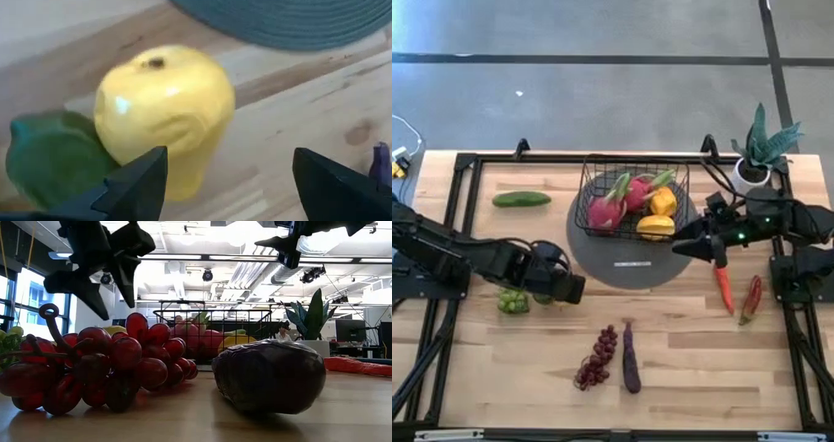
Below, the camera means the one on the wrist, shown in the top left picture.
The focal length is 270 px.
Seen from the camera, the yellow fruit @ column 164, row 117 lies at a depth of 5.2 inches.
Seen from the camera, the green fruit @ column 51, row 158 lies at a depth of 5.6 inches.
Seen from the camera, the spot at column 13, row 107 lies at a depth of 6.5 inches.
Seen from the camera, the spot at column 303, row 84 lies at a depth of 8.6 inches.
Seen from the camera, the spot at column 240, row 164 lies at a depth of 8.2 inches.
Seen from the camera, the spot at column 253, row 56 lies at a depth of 8.1 inches.
